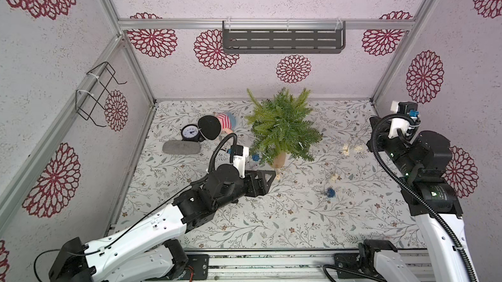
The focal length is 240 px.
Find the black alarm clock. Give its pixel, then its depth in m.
(189, 132), 1.072 m
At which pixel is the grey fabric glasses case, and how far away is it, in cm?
(175, 147), 101.8 cm
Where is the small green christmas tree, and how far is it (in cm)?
(281, 127), 74.9 cm
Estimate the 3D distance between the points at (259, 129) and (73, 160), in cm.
59.1
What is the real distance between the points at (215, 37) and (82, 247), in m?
0.844
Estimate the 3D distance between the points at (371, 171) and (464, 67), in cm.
48.0
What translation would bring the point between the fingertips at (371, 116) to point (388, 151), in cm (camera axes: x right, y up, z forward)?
-0.6, -8.9, -9.3
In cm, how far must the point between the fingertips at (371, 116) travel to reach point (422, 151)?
20.7
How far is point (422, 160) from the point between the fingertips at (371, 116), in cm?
21.0
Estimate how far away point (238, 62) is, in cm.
110.7
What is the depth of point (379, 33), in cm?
100.3
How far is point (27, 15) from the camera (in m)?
0.584
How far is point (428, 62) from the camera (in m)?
0.916
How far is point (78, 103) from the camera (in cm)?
72.1
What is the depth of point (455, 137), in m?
0.797
